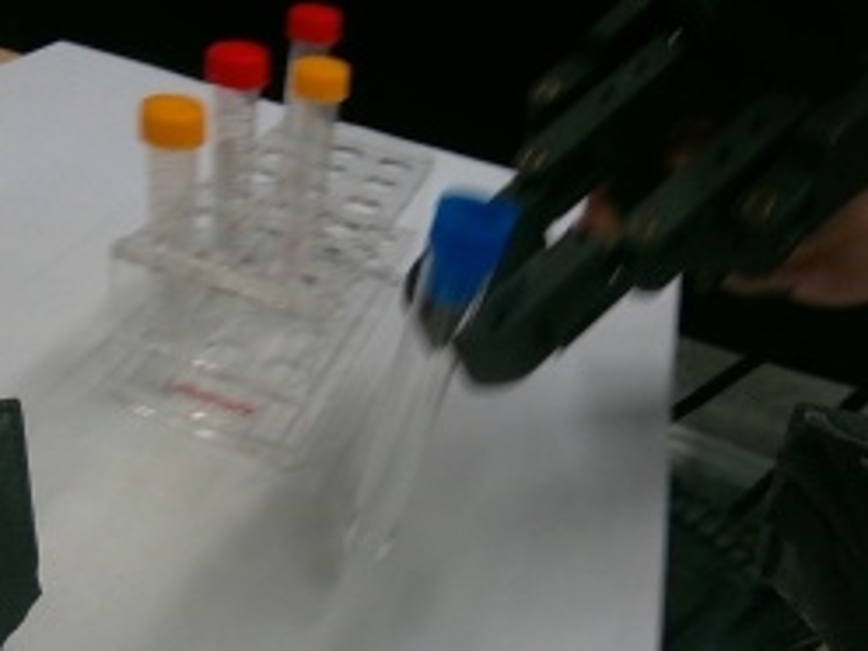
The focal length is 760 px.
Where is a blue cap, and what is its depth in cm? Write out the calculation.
Position in the image: (470, 225)
Opposite edges: (445, 307), (482, 197)
Size in pixels = √((482 - 445)² + (307 - 197)²) = 116 px
Real size ≈ 2.4 cm
Depth = focal length · real size / size in pixels = 760 · 2.4 / 116 = 15.7 cm
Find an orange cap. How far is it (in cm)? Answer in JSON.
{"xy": [173, 113], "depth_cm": 23.5}
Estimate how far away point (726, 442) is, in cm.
138.5
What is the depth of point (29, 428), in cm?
29.0
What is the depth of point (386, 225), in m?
0.309
